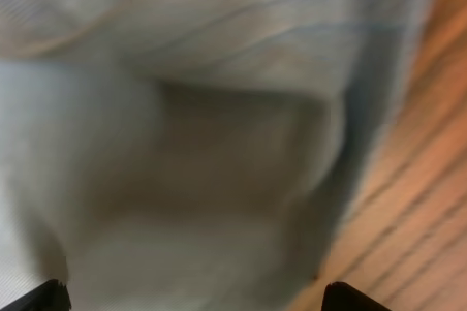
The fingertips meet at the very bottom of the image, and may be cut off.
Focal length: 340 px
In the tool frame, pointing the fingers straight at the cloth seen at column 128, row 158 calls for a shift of 1.8 centimeters to the left and 3.8 centimeters up.
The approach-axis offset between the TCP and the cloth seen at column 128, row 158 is 1.3 centimeters.
